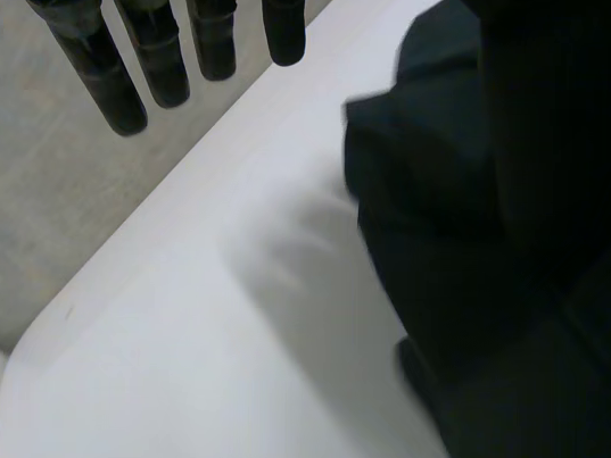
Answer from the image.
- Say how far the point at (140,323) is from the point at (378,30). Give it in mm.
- 296 mm
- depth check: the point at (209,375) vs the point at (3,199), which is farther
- the point at (3,199)
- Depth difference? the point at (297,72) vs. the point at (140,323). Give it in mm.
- 128 mm
